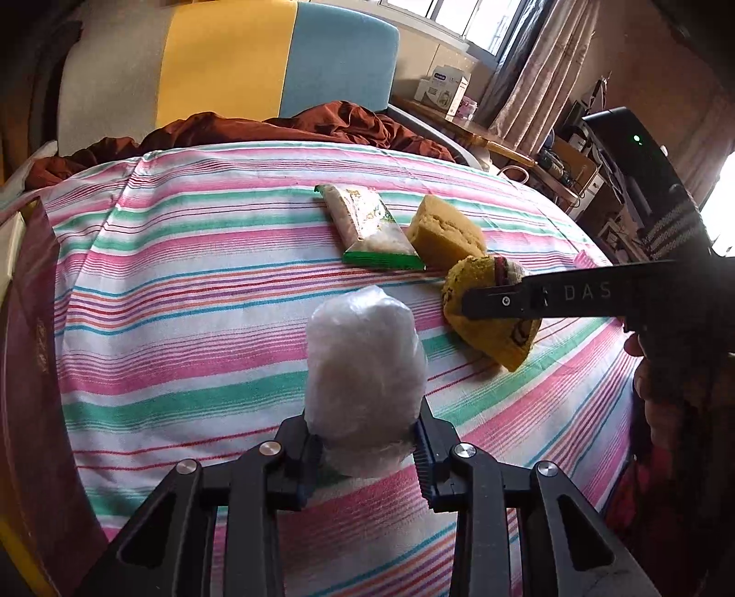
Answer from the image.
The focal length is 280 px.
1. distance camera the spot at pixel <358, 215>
It's roughly 0.204 m from the lens.
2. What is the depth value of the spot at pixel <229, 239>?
The spot at pixel <229, 239> sits about 0.178 m away.
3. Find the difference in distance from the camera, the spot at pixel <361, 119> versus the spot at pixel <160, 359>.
Something like 0.382 m.
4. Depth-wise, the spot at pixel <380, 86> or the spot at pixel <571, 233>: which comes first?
The spot at pixel <571, 233>, it seems.
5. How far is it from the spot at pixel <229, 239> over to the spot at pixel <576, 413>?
It comes to 0.294 m.
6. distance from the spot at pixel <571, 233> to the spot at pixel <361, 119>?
Around 0.523 m, point to point.
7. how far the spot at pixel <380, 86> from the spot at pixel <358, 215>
Close to 0.868 m.
